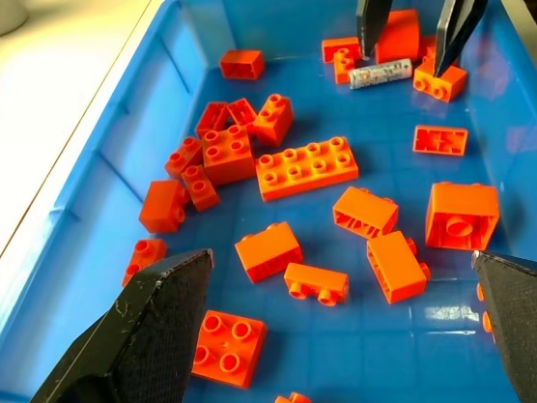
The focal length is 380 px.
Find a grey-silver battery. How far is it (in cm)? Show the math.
Position in the image: (398, 70)
Edge pixels: (349, 80), (412, 67)
Apparent size = sqrt((412 - 349)**2 + (80 - 67)**2) = 64 px
Real size ~ 4.5 cm
Distance = focal length * real size / apparent size = 380 * 4.5 / 64 = 26.7 cm
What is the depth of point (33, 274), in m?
0.15
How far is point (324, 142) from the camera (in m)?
0.24
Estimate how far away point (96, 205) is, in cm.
18.6
